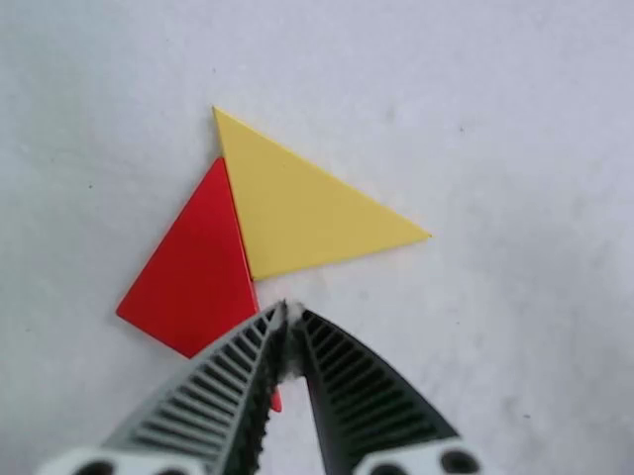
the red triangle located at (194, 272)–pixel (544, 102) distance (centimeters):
14.0
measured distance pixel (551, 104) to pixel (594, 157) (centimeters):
2.5
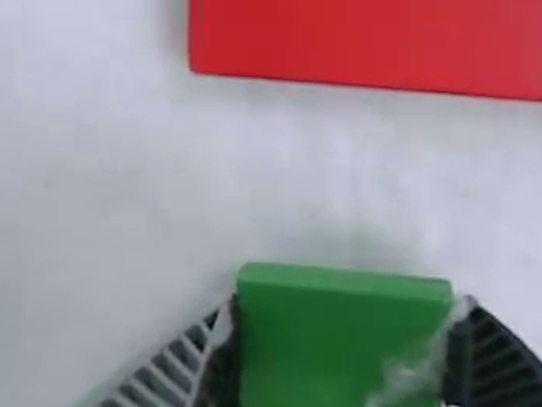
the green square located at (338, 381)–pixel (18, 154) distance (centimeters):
6.7
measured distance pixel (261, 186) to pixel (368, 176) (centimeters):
1.8
